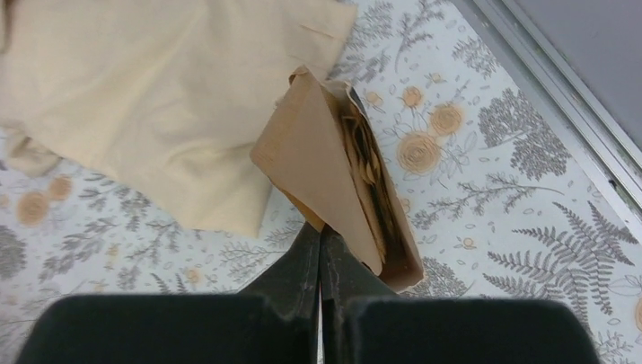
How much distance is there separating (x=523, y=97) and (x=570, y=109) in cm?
5.0

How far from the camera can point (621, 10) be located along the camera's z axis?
12.28 inches

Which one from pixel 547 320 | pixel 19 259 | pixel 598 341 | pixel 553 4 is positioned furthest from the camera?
pixel 19 259

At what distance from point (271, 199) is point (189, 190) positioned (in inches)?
3.11

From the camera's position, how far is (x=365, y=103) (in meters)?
0.382

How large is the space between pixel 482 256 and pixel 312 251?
0.911 ft

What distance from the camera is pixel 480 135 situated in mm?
357

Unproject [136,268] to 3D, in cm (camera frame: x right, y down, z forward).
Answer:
(-19.2, 8.9, 40.1)

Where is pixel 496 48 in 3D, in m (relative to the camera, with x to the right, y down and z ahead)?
(0.171, -0.129, 0.374)

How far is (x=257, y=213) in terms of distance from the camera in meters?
0.373

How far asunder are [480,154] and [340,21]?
0.596 feet

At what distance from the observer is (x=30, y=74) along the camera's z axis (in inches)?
15.58

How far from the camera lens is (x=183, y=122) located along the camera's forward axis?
0.351m

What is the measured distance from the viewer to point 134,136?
0.368m

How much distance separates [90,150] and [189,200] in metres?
0.148

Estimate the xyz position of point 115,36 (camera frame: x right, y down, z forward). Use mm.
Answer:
(-206, -146, 387)

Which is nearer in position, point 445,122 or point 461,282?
point 461,282

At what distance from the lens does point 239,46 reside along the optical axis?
1.214ft

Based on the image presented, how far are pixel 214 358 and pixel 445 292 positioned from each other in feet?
1.130

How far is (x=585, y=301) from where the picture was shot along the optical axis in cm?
32.1

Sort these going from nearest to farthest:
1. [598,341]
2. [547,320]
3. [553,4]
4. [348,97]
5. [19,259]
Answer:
[547,320], [348,97], [598,341], [553,4], [19,259]

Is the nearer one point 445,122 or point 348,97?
point 348,97

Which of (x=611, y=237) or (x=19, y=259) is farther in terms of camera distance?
(x=19, y=259)
